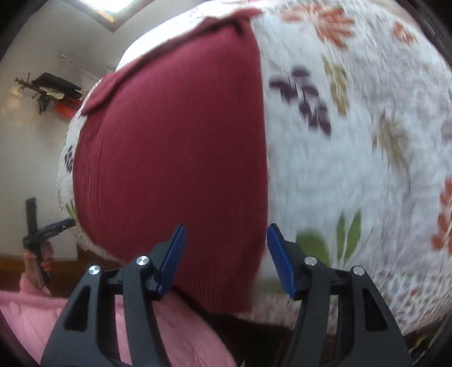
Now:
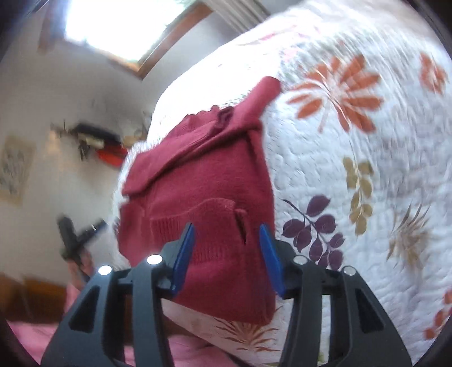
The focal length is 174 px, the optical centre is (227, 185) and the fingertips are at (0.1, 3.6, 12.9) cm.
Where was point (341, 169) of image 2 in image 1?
[319, 58]
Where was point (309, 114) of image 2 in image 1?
[291, 20]
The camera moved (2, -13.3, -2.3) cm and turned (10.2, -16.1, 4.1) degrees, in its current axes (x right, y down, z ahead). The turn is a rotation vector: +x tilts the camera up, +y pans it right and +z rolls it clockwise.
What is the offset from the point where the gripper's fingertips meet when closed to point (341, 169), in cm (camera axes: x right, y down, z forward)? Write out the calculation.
In image 1: (319, 58)
Lens distortion: too large to triangulate
Estimated depth ~ 17.3 cm
Right of the camera ~ 13.6 cm
Down from the camera ~ -1.8 cm
From the fingertips = (right, down, depth) - fingertips = (13.6, -1.8, 17.3) - (0.1, 3.6, 12.9) = (13.5, -5.4, 4.4) cm
Between the fingers? no
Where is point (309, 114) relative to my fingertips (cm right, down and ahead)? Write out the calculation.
In image 1: (291, 20)
Lens distortion: too large to triangulate
Estimated depth ~ 19.1 cm
Right of the camera ~ 10.6 cm
Down from the camera ~ -9.1 cm
From the fingertips = (right, down, depth) - fingertips = (10.6, -9.1, 19.1) - (0.1, 3.6, 12.9) = (10.5, -12.7, 6.2) cm
Between the fingers? no
